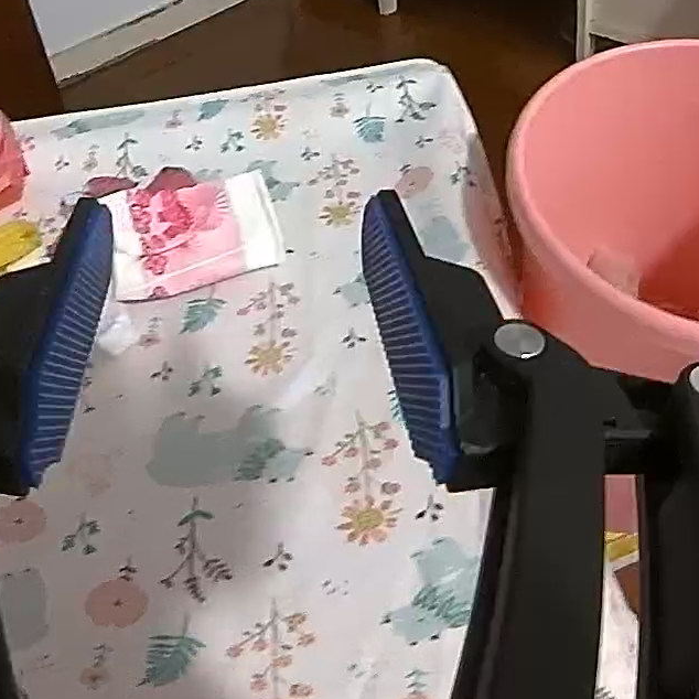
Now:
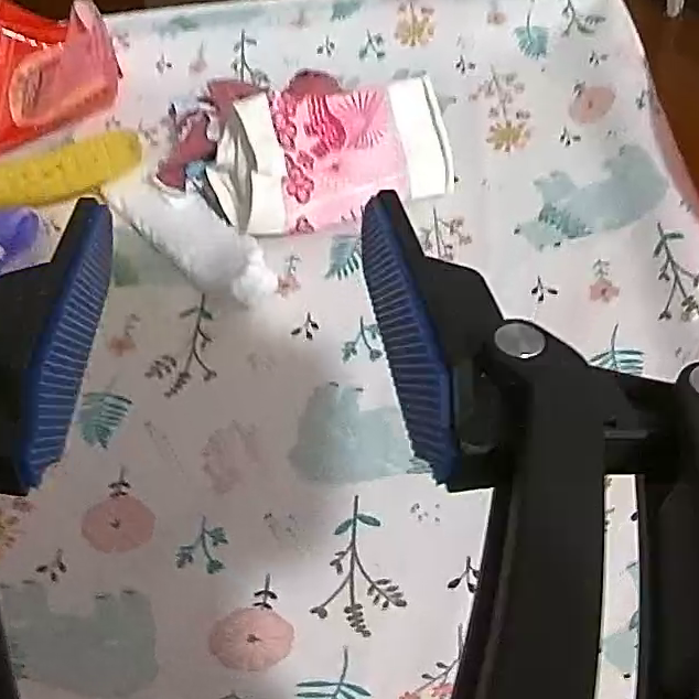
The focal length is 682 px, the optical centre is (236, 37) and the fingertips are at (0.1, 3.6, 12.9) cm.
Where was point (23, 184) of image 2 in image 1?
out of view
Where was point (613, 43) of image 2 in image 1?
[439, 127]
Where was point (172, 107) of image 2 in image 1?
[62, 200]
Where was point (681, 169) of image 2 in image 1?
[488, 235]
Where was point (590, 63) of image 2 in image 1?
[417, 146]
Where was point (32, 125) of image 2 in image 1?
out of view
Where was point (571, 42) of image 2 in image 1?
[404, 127]
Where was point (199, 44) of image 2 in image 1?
[90, 145]
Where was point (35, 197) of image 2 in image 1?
out of view
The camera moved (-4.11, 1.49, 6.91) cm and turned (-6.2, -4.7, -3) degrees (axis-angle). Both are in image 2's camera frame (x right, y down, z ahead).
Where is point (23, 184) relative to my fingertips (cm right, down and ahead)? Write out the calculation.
Match in image 1: out of view, so can't triangulate
Estimated depth: about 27.4 cm
Right of the camera: about -9.0 cm
Down from the camera: about 6.2 cm
Offset = (right, down, depth) - fingertips = (-9.0, 6.2, 27.4) - (0.1, 3.6, 12.9) = (-9.1, 2.6, 14.5) cm
Between the fingers? no
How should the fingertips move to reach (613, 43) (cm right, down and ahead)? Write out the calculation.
Match in image 1: (439, 127)
Lens distortion: too large to triangulate
Estimated depth: about 29.7 cm
Right of the camera: about 18.5 cm
Down from the camera: about 0.3 cm
Offset = (right, down, depth) - fingertips = (18.5, 0.3, 29.7) - (0.1, 3.6, 12.9) = (18.4, -3.3, 16.8) cm
Between the fingers? no
